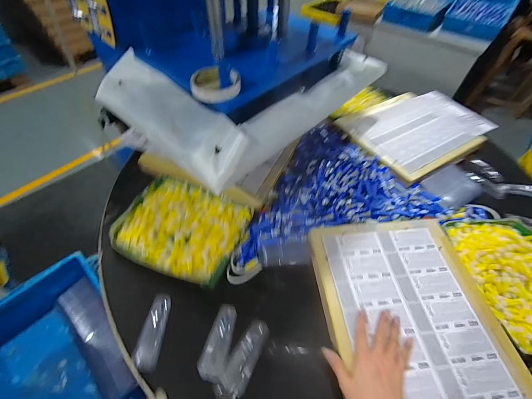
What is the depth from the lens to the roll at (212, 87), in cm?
46.9
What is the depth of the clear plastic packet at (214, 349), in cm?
44.8
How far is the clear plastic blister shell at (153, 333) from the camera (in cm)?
45.6
